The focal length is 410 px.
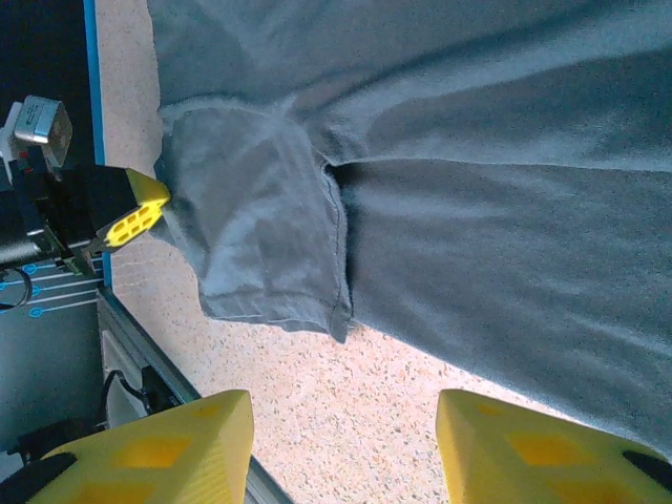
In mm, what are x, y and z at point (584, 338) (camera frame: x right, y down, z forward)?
(94, 32, 156)

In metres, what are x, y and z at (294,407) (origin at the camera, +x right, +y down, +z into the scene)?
(-0.033, 0.115, 0.310)

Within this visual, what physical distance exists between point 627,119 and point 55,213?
33.1 centimetres

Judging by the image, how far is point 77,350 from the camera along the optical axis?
0.69 metres

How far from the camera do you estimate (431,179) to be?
7.64 inches

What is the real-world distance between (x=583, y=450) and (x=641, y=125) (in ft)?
0.38

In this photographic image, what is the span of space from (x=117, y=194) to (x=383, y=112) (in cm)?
22.9

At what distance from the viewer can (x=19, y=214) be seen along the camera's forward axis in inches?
11.12

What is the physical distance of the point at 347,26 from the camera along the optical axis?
0.21 metres

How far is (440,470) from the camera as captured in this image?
0.22 meters

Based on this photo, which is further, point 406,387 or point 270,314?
point 270,314

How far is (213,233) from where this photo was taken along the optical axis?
13.18 inches

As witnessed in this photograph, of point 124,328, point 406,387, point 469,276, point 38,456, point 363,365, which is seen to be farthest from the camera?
point 124,328

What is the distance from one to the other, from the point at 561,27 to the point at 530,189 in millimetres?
57

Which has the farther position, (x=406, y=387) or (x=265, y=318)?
(x=265, y=318)

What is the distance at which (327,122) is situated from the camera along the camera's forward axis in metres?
0.21

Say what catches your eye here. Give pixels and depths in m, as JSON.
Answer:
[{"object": "sleeve", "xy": [263, 231], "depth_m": 0.299}]

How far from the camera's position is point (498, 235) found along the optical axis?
0.17 meters
